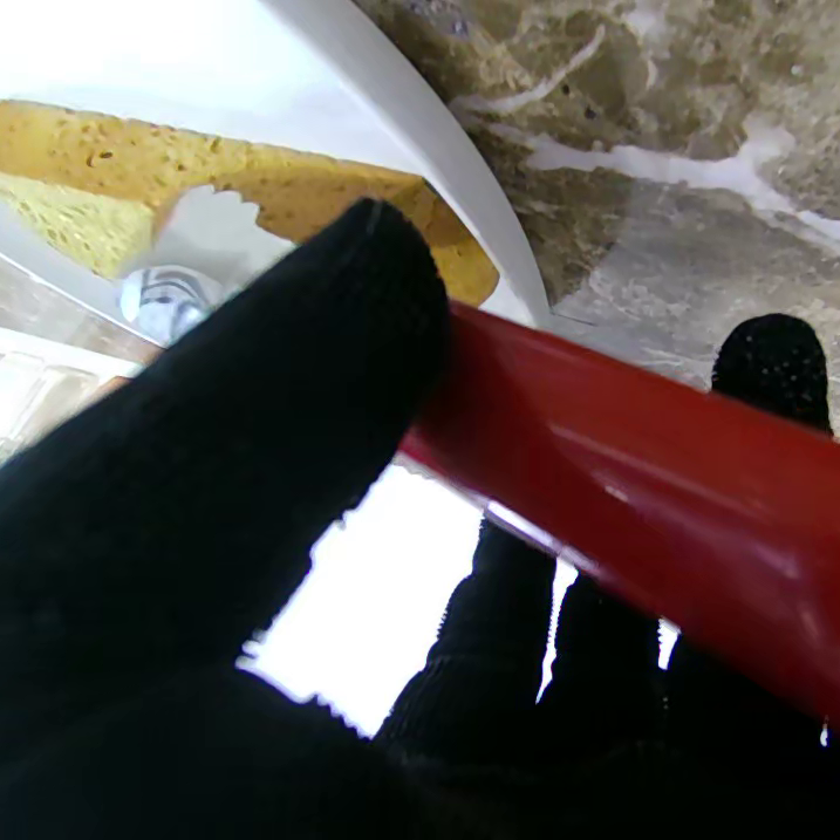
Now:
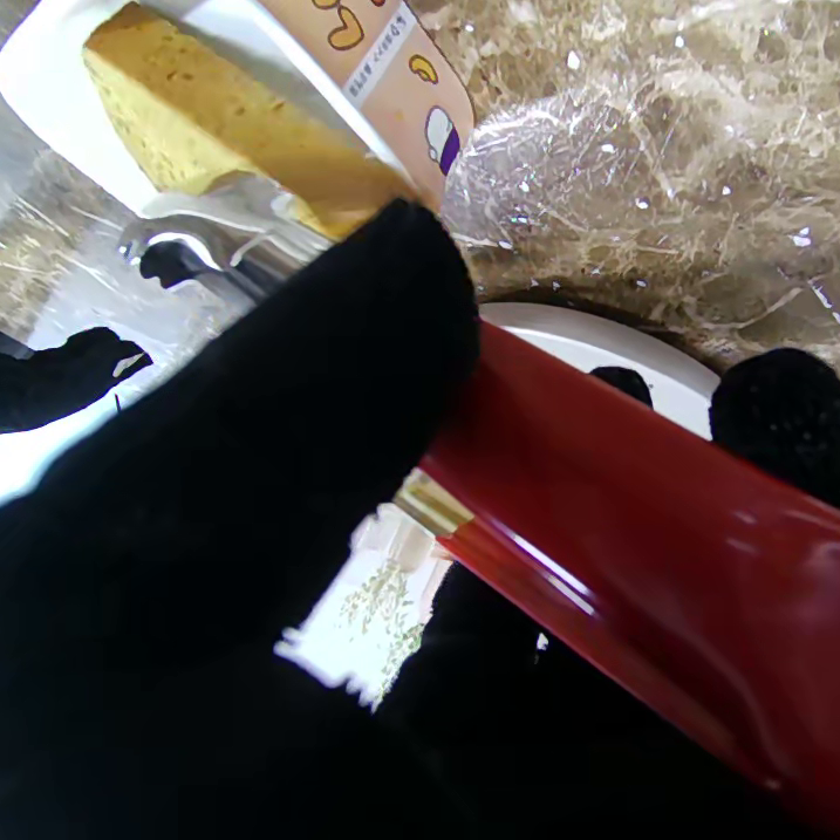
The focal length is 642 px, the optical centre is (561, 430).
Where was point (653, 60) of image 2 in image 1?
out of view
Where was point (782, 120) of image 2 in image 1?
out of view
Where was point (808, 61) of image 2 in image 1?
out of view
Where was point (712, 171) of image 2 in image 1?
out of view
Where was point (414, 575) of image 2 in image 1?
hidden
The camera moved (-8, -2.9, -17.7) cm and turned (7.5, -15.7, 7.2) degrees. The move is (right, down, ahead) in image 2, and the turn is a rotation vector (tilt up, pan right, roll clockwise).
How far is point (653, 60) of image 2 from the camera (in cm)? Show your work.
In image 1: out of view, so can't triangulate
Depth ~ 19.7 cm
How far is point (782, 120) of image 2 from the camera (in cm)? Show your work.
In image 1: out of view, so can't triangulate
Depth ~ 20.1 cm
